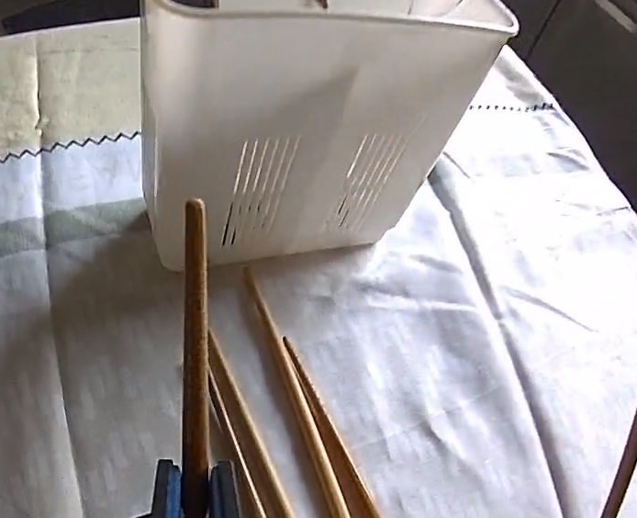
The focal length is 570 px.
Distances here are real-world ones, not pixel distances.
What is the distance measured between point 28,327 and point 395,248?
208 mm

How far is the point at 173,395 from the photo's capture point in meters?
0.25

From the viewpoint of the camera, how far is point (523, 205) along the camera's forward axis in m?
0.39

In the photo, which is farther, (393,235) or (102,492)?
(393,235)

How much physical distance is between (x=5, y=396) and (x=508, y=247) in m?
0.31

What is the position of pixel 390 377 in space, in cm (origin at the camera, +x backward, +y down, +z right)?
(-28.7, 6.0, 3.8)

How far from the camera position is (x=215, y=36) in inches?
6.53

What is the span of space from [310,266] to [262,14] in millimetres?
166

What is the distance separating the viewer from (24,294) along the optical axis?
0.838 ft

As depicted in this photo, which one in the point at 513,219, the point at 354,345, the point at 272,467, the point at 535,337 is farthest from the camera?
the point at 513,219

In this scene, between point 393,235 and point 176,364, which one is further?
point 393,235

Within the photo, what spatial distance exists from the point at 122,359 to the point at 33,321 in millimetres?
50

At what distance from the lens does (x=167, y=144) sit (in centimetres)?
20.7

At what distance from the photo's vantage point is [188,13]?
6.19 inches

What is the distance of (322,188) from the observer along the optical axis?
0.857ft

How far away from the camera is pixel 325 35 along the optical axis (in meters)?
0.18

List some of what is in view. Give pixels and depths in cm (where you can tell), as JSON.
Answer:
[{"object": "wooden chopstick", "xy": [195, 327]}, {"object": "white slotted utensil holder", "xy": [316, 106], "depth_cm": 21.1}]

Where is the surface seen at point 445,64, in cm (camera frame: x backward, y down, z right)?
(-21.2, -7.7, 5.3)
